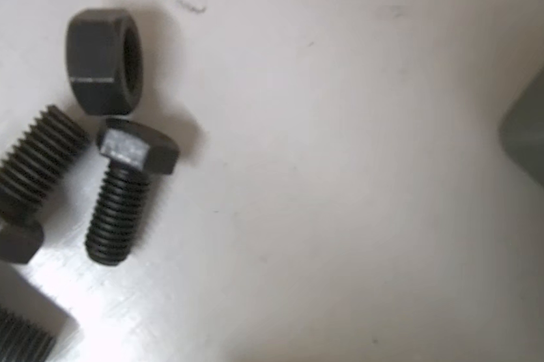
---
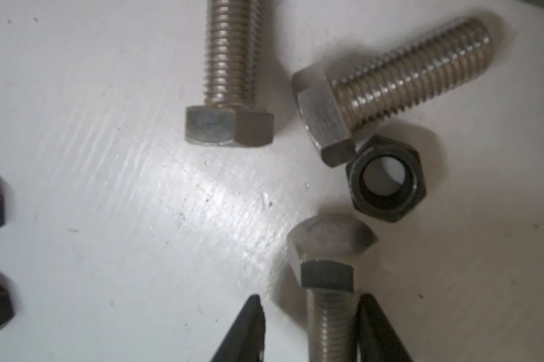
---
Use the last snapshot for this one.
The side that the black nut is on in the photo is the right.
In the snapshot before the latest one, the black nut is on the left.
